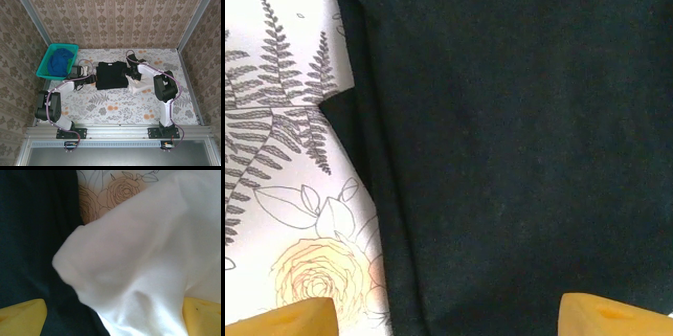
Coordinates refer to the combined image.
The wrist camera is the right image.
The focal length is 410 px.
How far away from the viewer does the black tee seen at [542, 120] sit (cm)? 20.7 cm.
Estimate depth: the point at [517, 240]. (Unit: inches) 7.3 in.
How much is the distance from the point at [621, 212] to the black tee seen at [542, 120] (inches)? The distance is about 2.7 in.
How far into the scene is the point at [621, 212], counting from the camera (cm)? About 22.2 cm from the camera.
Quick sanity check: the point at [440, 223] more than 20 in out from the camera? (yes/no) No.
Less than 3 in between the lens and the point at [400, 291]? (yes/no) No.
